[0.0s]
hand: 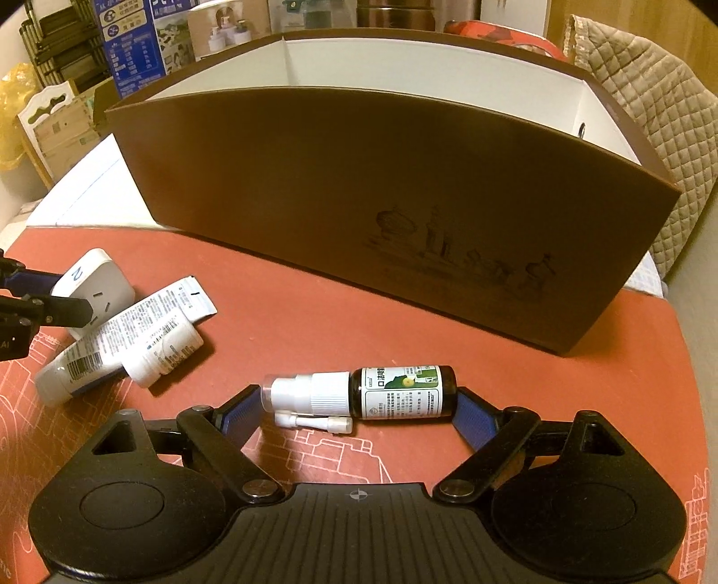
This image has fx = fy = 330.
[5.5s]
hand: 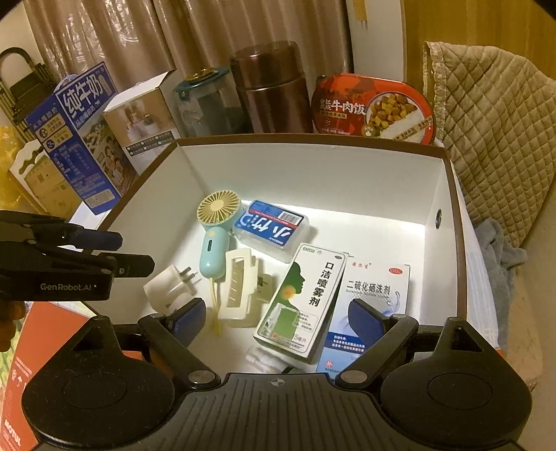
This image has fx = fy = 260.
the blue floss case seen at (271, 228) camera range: 29.9 centimeters
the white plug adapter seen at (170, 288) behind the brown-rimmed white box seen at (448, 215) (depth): 9.7 centimeters
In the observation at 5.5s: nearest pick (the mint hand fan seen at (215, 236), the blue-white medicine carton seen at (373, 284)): The blue-white medicine carton
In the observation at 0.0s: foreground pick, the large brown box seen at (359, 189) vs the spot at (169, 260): The large brown box seen at (359, 189)
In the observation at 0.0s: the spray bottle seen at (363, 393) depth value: 12.6 centimeters
